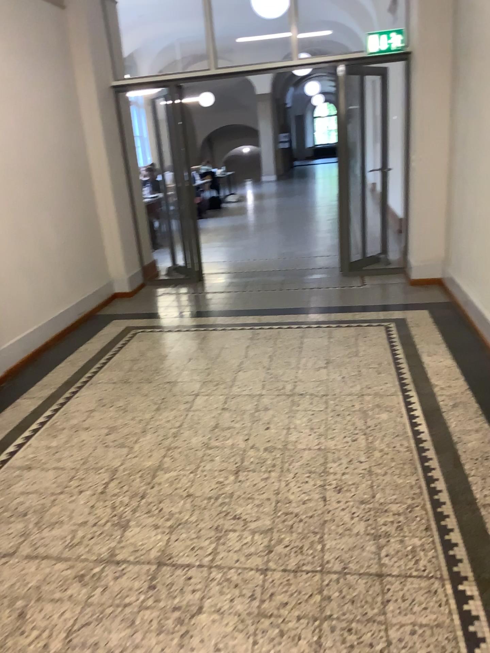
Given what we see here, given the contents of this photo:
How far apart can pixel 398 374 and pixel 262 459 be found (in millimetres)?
1218

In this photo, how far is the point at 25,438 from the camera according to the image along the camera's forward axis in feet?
9.94

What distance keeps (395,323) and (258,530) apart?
2541mm

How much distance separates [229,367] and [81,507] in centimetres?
158

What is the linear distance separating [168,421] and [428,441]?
140 centimetres

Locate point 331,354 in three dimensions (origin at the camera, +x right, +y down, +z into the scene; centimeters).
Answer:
(62, 25, 380)

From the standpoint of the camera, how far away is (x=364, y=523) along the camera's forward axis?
7.00ft

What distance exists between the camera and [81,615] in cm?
182

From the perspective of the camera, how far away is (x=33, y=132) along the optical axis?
175 inches

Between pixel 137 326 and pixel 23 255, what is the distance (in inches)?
43.9

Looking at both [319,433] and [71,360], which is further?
[71,360]

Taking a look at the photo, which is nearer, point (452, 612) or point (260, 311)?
point (452, 612)

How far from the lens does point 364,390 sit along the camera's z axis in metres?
3.25

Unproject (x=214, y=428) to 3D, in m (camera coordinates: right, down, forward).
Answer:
(-0.16, 0.60, 2.96)

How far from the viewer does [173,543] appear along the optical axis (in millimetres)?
2113

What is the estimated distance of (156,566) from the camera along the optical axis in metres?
2.00

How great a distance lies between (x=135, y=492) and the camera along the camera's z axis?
246 centimetres

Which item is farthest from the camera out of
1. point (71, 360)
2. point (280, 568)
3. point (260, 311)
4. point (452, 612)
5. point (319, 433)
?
point (260, 311)

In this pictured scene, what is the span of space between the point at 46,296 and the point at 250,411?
232 cm

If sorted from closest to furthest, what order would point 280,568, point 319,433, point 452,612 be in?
point 452,612 → point 280,568 → point 319,433

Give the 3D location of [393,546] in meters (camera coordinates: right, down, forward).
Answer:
(0.55, 0.83, 2.00)

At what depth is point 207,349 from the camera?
411cm
